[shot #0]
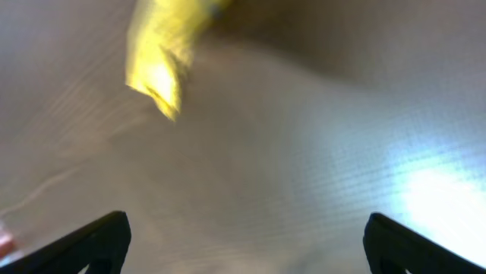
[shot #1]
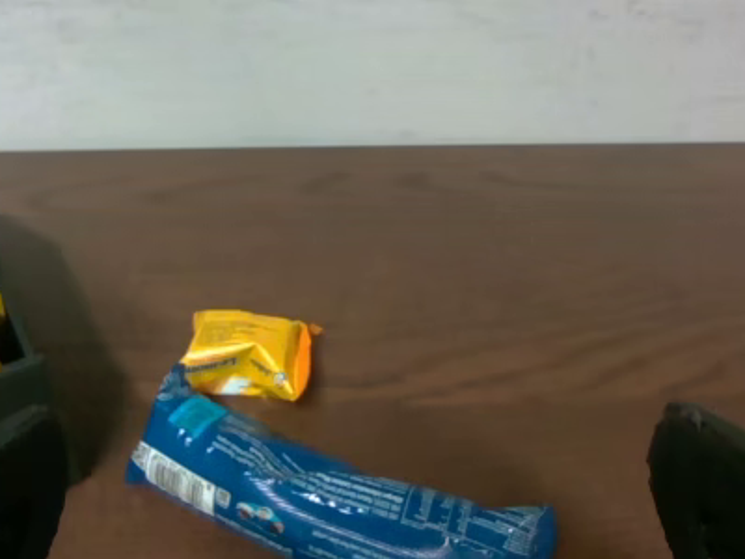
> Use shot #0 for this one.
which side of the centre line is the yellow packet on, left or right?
Left.
